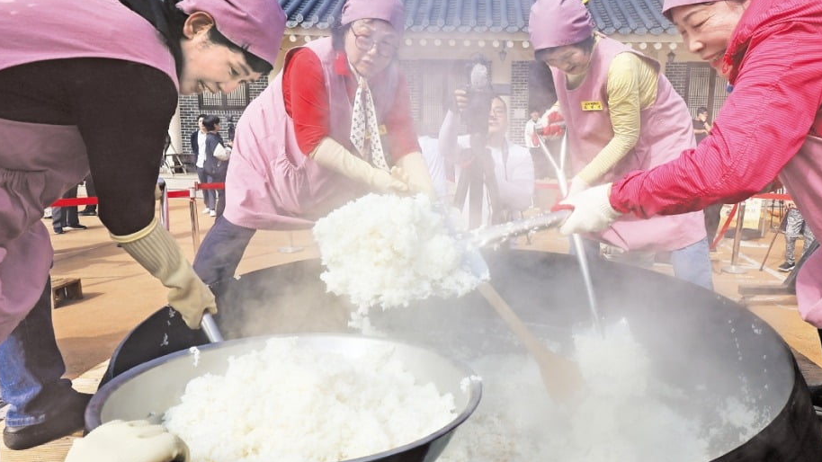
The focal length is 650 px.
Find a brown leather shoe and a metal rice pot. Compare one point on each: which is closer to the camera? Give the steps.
Brown leather shoe: pixel (49, 425), depth ≈ 160.5 cm
Metal rice pot: pixel (216, 356), depth ≈ 126.1 cm
Comparison: 126.1 < 160.5
Closer: metal rice pot
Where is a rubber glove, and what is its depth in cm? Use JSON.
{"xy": [124, 448], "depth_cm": 89.9}
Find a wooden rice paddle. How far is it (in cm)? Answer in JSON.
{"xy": [545, 358], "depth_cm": 152.6}
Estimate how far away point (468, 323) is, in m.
2.107
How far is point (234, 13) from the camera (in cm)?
133.9
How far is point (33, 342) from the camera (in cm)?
167.8
